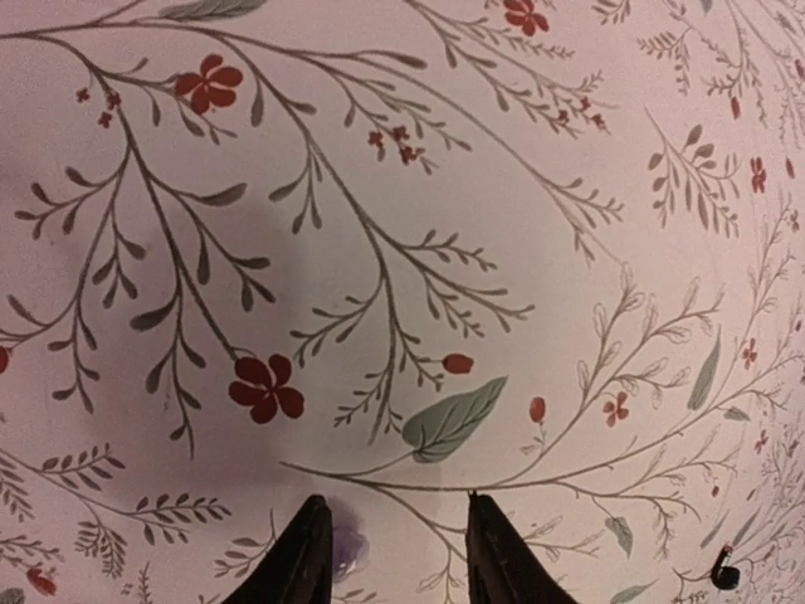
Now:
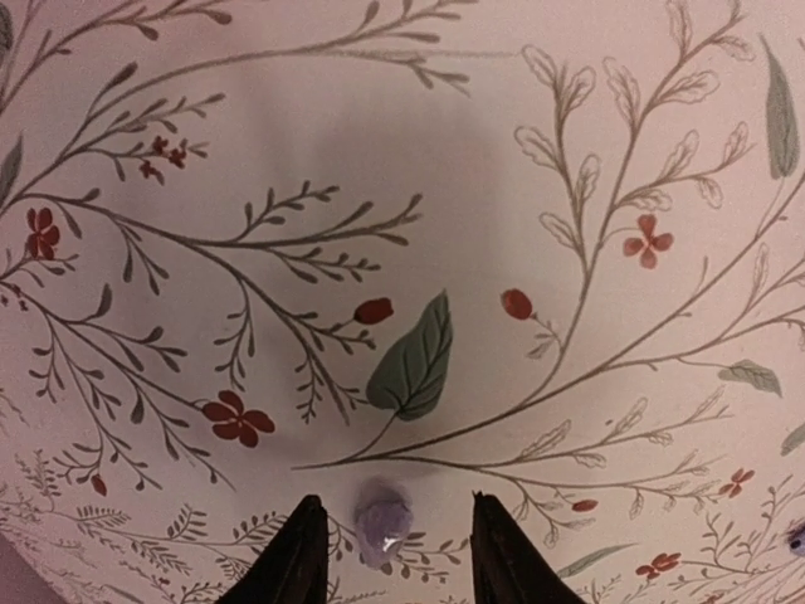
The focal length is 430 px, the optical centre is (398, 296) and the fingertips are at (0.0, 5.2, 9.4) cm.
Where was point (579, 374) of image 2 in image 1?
[539, 478]
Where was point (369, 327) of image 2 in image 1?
[446, 373]
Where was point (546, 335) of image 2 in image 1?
[539, 440]
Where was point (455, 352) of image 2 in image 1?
[484, 424]
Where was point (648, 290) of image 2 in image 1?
[601, 439]
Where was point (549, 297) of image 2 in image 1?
[555, 415]
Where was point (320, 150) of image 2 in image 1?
[505, 238]
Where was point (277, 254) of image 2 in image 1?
[426, 280]
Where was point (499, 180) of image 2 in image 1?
[574, 327]
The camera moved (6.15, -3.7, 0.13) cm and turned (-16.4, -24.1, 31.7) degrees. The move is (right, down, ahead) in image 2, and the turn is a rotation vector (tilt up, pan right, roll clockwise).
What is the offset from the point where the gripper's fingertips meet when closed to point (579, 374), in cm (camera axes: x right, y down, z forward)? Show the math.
Match in image 1: (539, 478)
Lens distortion: large, but it has little effect on this depth
With the camera's turn undone = (539, 478) rotated by (16.4, 24.1, -31.7) degrees = (832, 202)
Shift in x = 832 - 579 = 253 px
Pixels from centre = 832 - 398 = 434 px
Depth = (focal length · move right - pixels from centre · move ahead) / shift = (430 · 6.15 - 434 · 0.13) / 253 = (2644.5 - 56.42) / 253 = 2588.08 / 253 = 10.2 cm
Right of the camera ≈ 4.6 cm
Down from the camera ≈ 2.0 cm
From the fingertips = (right, down, depth) - fingertips = (4.6, 2.0, 10.2) - (0.0, 5.2, 9.4) = (4.6, -3.2, 0.8) cm
Between the fingers? no
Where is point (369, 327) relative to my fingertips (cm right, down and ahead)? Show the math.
Match in image 1: (446, 373)
Lens distortion: small
With the camera's turn undone = (446, 373) rotated by (16.4, 24.1, -31.7) degrees = (647, 157)
Shift in x = 647 - 369 = 278 px
Pixels from centre = 647 - 398 = 249 px
Depth = (focal length · move right - pixels from centre · move ahead) / shift = (430 · 6.15 - 249 · 0.13) / 278 = (2644.5 - 32.37) / 278 = 2612.13 / 278 = 9.4 cm
Right of the camera = (x - centre x) · depth / focal length = (369 - 398) · 9.4 / 430 = -0.6 cm
Down from the camera = (y - centre y) · depth / focal length = (327 - 296) · 9.4 / 430 = 0.7 cm
From the fingertips = (right, down, depth) - fingertips = (-0.6, 0.7, 9.4) - (0.0, 5.2, 9.4) = (-0.6, -4.5, 0.0) cm
Between the fingers? no
